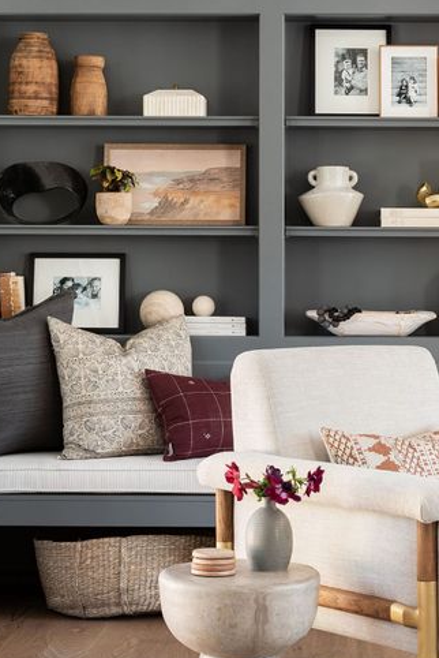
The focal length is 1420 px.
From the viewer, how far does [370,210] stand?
5143mm

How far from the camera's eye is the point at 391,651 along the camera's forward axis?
4142mm

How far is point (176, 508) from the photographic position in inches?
177

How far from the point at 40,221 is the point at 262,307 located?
2.90ft

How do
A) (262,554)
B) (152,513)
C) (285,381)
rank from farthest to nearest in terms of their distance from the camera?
(152,513) > (285,381) > (262,554)

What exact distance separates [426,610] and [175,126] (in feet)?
7.92

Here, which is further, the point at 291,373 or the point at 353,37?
the point at 353,37

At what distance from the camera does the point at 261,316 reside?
491cm

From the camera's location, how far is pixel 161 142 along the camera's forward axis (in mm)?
5175

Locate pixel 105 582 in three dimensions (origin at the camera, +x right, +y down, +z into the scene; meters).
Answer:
(-0.35, 0.79, 4.55)

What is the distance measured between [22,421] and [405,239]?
59.9 inches

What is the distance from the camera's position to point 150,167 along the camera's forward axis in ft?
16.8

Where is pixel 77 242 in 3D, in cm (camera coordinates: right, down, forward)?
(-52, -32, 518)

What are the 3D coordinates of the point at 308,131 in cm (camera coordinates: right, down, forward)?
(33, -72, 517)

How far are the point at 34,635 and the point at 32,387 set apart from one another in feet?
2.54

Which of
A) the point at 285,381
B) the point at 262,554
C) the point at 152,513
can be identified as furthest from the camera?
the point at 152,513

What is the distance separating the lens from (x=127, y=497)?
450cm

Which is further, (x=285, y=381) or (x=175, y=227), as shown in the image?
(x=175, y=227)

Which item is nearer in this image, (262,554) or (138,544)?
(262,554)

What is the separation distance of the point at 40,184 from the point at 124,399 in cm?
92

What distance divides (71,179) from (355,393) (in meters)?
1.73

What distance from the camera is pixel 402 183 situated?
5.13m

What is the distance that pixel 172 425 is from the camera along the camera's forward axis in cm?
454
